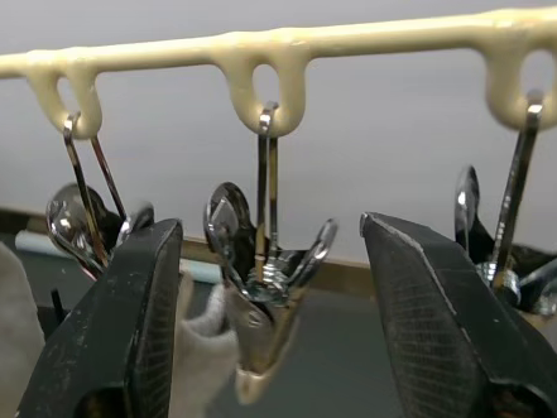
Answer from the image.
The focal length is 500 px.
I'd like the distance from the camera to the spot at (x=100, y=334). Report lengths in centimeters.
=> 6.5
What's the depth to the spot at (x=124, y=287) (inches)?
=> 2.8
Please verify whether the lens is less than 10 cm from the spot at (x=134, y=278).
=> yes
